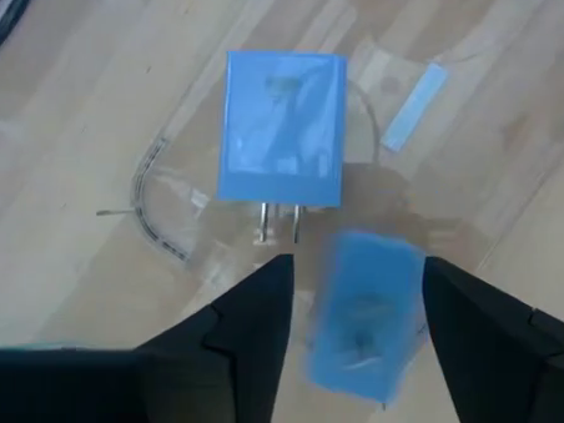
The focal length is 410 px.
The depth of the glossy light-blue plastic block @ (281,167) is 144 mm.
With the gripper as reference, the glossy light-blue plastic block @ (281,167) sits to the left.
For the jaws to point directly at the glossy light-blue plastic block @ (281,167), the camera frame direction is up.
